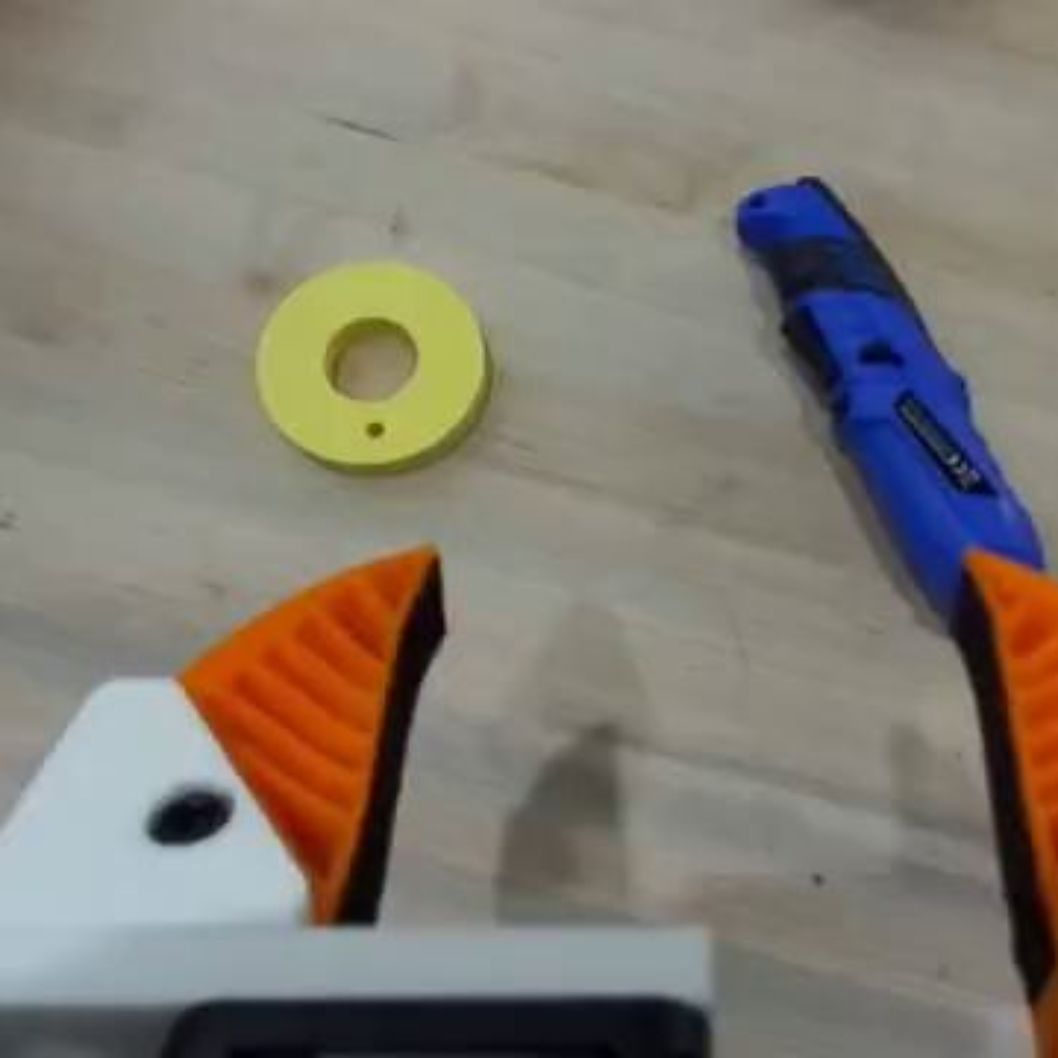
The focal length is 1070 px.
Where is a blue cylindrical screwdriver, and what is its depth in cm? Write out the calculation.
Pixel: (883, 398)
Opposite edges: (830, 420), (945, 362)
Span in pixels = sqrt((945 - 830)^2 + (420 - 362)^2) = 129 px
Physical span: about 4.7 cm
Depth = focal length * physical span / span in pixels = 1070 * 4.7 / 129 = 39.0 cm
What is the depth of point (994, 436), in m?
0.45
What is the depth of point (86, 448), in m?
0.43
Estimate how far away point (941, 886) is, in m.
0.40
